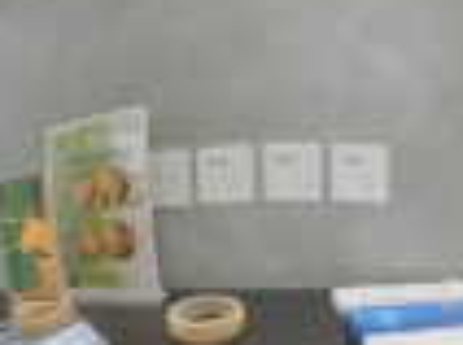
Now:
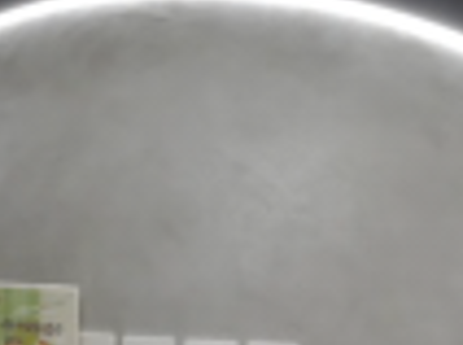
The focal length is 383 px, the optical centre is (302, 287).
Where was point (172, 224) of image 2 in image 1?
[243, 38]
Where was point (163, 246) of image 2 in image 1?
[235, 59]
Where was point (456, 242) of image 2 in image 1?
out of view
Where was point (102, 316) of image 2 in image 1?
[174, 136]
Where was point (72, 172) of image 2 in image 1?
[133, 13]
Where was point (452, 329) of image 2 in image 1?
out of view
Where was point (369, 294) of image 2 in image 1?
[457, 101]
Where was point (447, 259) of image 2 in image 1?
out of view
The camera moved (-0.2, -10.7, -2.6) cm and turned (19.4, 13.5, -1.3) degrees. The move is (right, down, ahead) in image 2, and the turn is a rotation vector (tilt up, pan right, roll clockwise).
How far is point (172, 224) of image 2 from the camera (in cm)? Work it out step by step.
In image 1: (243, 38)
Lens distortion: too large to triangulate
Depth ≈ 59.6 cm
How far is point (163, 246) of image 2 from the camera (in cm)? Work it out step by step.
In image 1: (235, 59)
Lens distortion: too large to triangulate
Depth ≈ 59.2 cm
